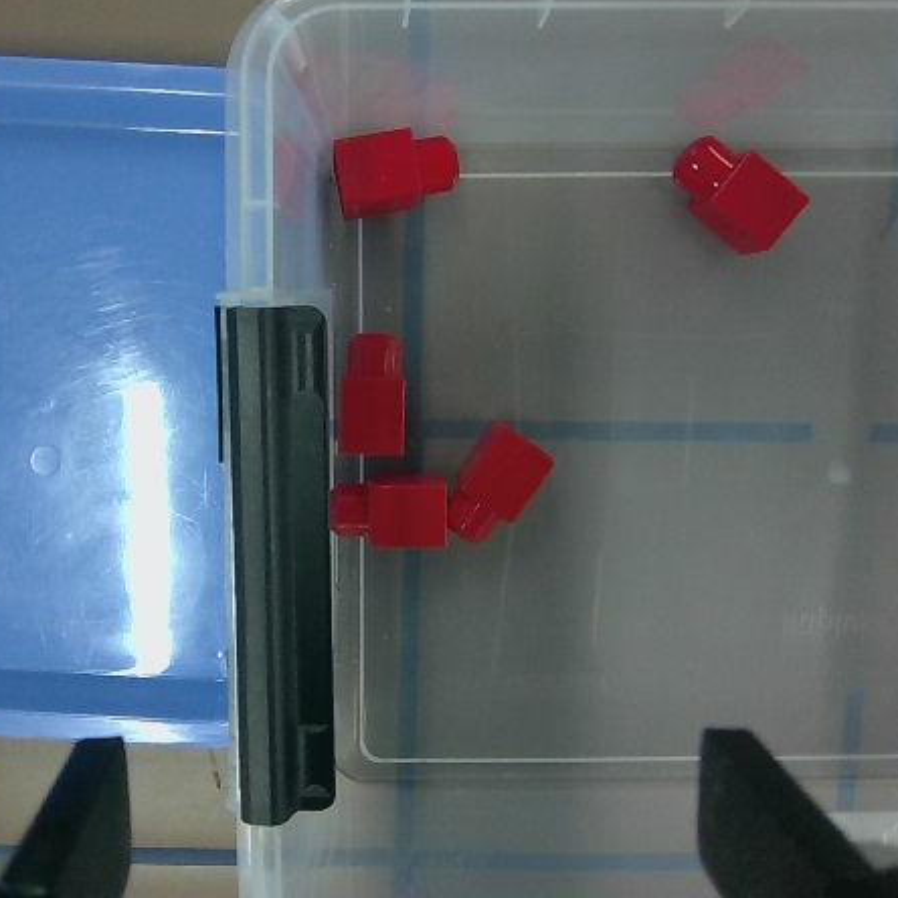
Question: How far sideways must you move the gripper to be aligned with the black clip bar seen at (280, 557) in cm? Roughly is fine.
Answer: 3 centimeters left.

